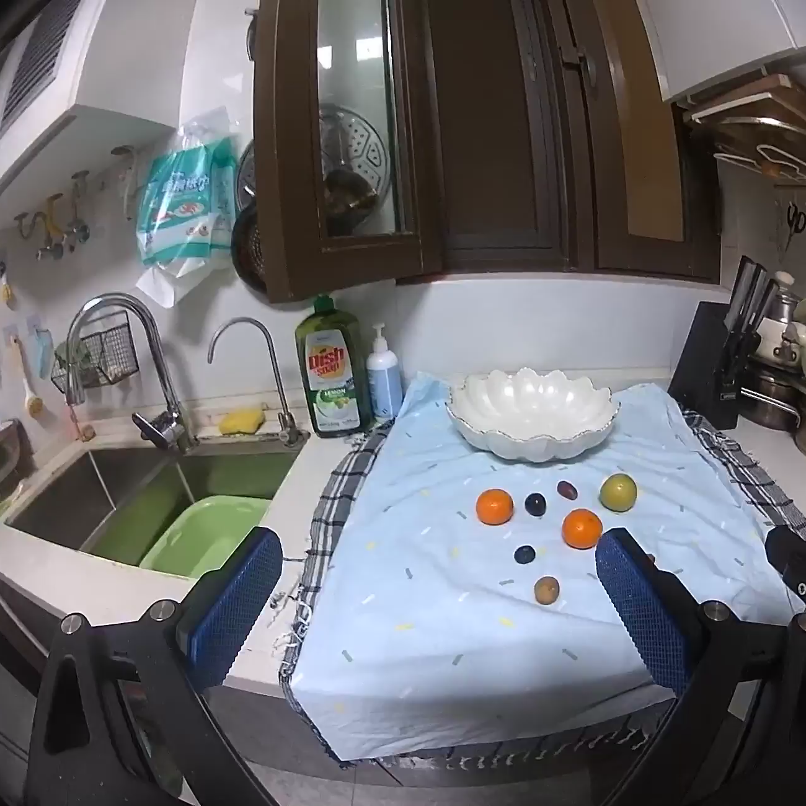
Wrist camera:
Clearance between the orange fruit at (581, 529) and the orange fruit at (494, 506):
7 cm
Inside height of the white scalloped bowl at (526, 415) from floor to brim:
6 cm
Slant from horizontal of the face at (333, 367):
90 deg
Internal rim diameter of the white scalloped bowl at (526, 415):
27 cm
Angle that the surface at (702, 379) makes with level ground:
88 deg
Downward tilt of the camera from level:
22 deg
